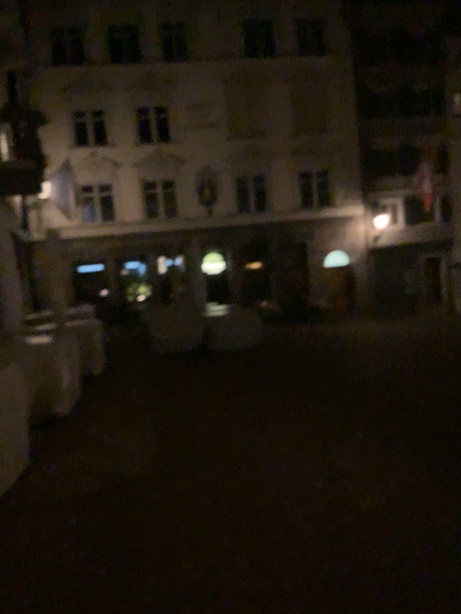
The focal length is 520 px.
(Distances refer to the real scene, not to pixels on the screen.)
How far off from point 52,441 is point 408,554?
3.36 meters

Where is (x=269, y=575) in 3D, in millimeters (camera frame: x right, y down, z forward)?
(206, 1436, 2711)

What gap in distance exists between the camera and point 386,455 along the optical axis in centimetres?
458

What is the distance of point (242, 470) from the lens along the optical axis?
4.18m

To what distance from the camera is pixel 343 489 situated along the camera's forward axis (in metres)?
3.85

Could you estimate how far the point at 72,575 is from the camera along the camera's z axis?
2734mm

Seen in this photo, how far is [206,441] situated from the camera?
487 centimetres

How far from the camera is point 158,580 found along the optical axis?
2672 millimetres

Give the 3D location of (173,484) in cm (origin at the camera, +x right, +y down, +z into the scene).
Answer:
(-42, 138, 389)

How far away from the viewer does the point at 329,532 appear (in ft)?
10.4

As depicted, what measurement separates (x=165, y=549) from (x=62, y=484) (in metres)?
1.31

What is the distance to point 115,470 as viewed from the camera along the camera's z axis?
13.7 ft

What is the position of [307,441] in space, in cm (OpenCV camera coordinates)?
(73, 133, 491)

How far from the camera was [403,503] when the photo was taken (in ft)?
11.9
